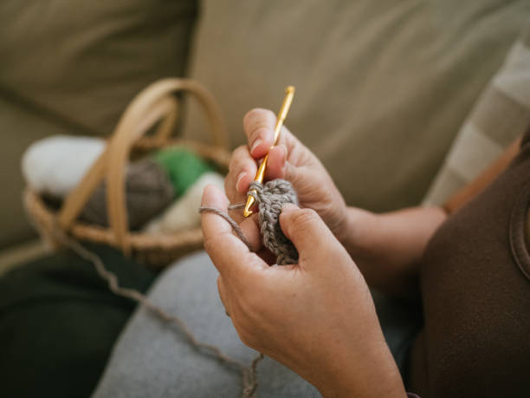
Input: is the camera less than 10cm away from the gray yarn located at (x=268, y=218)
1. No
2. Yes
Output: 1
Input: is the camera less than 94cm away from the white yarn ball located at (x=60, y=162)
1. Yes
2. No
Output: 1
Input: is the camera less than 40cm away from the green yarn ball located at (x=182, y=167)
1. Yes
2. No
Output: 2
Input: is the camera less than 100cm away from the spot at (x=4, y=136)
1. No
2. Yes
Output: 2
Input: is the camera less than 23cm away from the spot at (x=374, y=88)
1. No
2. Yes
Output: 1
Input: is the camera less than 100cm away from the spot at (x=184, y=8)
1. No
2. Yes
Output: 2
